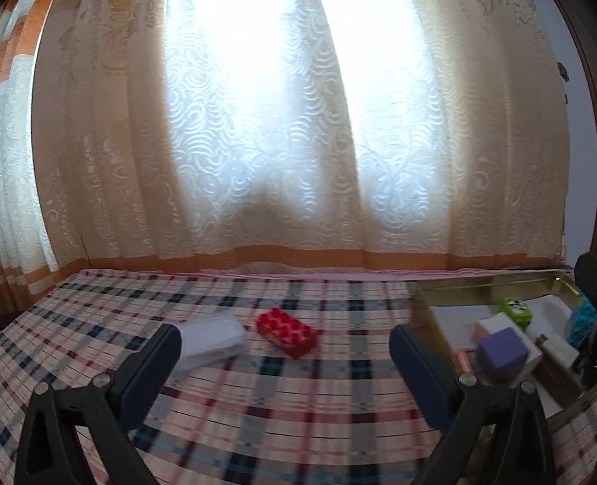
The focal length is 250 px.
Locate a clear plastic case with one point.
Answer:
(209, 342)

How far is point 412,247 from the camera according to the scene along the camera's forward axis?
360 mm

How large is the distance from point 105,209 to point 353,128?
0.46 meters

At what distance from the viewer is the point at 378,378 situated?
0.626 ft

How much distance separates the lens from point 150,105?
11.47 inches

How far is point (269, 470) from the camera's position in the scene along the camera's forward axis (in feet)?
0.37

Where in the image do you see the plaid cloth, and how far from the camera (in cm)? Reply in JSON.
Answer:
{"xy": [292, 426], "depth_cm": 15.1}

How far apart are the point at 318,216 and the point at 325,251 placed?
57 mm

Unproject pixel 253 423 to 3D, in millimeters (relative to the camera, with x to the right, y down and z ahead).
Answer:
(-33, 137, 153)

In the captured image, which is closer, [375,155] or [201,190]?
[375,155]

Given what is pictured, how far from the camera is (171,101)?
28.9 centimetres

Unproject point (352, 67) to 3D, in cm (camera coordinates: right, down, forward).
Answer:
(7.5, -23.5, 27.3)

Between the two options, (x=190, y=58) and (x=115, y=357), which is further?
(x=190, y=58)

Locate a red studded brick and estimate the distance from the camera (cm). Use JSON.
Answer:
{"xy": [288, 332], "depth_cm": 23.3}

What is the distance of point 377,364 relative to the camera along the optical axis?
0.21 m

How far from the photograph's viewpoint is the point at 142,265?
1.374 ft

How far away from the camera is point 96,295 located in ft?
1.08

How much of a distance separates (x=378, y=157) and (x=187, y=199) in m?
0.28

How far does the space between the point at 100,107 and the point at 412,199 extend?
1.794ft

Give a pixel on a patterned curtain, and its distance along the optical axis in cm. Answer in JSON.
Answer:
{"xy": [292, 138], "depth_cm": 32.4}

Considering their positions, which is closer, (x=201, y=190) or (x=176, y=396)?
(x=176, y=396)
